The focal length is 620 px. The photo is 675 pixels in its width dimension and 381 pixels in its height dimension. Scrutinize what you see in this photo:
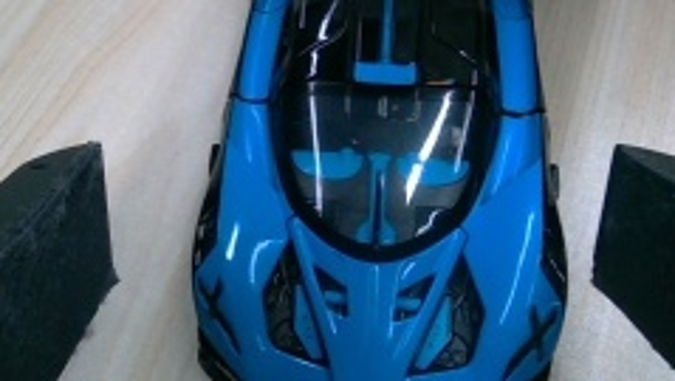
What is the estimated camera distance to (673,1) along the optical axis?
161 millimetres

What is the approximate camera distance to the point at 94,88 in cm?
15.5

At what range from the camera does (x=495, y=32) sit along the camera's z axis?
12.5cm

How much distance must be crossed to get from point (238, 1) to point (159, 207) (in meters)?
0.062

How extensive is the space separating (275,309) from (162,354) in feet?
0.107

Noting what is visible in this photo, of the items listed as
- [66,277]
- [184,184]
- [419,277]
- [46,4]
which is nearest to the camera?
[66,277]

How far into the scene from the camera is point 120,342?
13.0 cm

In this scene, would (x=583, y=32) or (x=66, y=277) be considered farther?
(x=583, y=32)

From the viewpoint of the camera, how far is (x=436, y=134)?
11.9 centimetres

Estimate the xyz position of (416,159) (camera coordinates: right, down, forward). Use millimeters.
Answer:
(15, -6, 118)

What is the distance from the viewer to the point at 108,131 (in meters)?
0.150

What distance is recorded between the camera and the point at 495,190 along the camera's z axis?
4.40 inches

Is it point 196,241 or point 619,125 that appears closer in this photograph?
point 196,241

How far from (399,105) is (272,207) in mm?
32

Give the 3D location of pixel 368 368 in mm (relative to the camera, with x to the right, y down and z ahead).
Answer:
(5, 30, 110)

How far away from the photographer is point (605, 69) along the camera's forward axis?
15.3cm

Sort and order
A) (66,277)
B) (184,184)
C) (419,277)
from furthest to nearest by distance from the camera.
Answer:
(184,184), (419,277), (66,277)

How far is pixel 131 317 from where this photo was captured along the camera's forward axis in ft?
0.434

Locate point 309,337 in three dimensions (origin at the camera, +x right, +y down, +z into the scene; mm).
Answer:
(-5, 26, 112)

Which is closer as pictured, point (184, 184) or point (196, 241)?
point (196, 241)

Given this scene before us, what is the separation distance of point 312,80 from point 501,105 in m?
0.037

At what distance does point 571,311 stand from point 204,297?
74 millimetres
